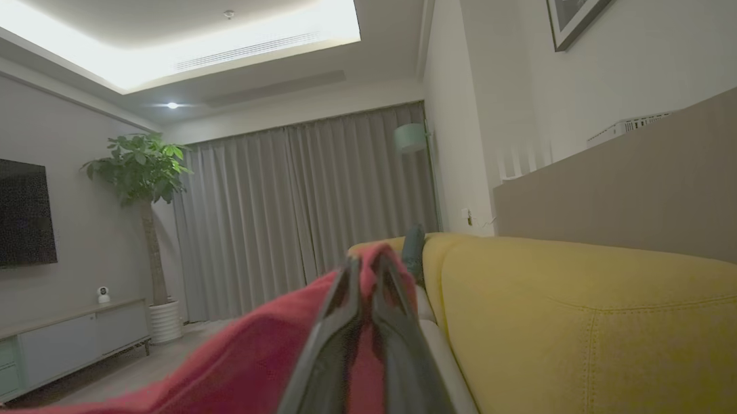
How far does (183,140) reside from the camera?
3.877m

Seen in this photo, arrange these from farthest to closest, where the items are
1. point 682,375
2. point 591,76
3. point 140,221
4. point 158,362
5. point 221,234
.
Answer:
point 221,234 → point 140,221 → point 158,362 → point 591,76 → point 682,375

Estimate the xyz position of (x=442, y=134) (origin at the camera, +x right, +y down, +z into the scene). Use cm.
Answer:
(59.9, -58.4, 277.5)

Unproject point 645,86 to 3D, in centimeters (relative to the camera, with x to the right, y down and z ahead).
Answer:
(76.6, -33.5, 94.1)

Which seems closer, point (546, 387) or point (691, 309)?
point (691, 309)

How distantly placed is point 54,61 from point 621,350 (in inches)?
142.31

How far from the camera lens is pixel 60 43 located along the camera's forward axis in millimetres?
2529

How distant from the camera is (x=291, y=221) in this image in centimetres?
377.1

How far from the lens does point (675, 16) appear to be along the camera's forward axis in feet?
2.666

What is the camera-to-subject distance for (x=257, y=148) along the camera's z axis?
3.857 m

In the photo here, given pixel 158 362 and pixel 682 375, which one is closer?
pixel 682 375

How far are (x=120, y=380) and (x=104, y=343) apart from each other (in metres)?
0.338

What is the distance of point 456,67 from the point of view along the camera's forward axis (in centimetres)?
206.3

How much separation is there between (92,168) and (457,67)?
9.781ft

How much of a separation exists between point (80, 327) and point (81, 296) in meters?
0.448

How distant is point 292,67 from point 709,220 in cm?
331.1

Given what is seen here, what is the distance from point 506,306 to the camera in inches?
21.54

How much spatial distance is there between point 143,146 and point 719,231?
3677 mm

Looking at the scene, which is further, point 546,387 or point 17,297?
point 17,297

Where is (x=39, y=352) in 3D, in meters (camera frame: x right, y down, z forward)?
(-1.975, 0.867, 1.825)

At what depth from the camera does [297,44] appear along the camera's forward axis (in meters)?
3.030

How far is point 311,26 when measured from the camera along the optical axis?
2933 millimetres

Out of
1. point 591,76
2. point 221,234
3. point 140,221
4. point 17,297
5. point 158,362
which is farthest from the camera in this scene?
point 221,234
